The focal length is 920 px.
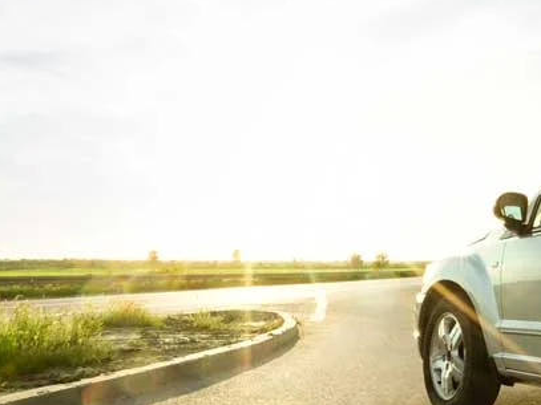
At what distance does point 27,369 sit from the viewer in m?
9.32

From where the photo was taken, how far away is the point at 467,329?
6483mm

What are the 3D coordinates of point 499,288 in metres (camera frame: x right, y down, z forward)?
(1.55, 0.59, 6.14)

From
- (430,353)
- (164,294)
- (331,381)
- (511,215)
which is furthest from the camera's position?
(164,294)

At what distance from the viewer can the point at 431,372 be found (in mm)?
6995

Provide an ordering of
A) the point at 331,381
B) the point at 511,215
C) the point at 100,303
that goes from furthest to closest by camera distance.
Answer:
the point at 100,303 → the point at 331,381 → the point at 511,215

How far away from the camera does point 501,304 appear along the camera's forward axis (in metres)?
6.08

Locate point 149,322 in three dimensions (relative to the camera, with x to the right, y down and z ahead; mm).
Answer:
(-1833, 1848, 14675)

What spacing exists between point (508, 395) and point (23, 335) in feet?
17.3

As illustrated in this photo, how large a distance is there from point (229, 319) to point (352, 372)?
7.06 metres

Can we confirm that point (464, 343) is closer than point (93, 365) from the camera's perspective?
Yes

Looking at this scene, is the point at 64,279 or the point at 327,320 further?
the point at 64,279

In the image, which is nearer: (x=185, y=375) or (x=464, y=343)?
(x=464, y=343)

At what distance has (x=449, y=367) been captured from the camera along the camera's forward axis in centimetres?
671

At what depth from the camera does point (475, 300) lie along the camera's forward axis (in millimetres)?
6414

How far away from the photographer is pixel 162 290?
32.9m

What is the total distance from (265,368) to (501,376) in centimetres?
432

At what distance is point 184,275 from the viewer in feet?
128

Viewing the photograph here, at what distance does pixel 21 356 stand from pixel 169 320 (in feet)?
20.6

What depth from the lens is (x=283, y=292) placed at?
29021 millimetres

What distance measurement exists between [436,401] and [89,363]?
4302 millimetres

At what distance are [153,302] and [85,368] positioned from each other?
14132 millimetres

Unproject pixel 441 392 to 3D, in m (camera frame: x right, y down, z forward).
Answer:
(1.27, 1.41, 6.74)
